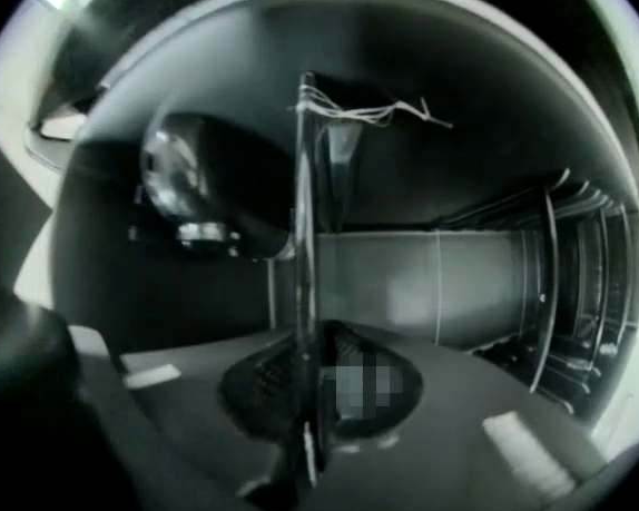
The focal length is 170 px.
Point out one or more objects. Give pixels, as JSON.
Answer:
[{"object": "thin shelf", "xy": [302, 219]}]

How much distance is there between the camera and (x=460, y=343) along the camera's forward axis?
0.285m

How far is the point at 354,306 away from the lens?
0.325 metres

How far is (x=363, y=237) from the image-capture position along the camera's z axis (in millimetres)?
318

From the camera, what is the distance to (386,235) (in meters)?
0.313

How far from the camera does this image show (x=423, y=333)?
30.1 centimetres
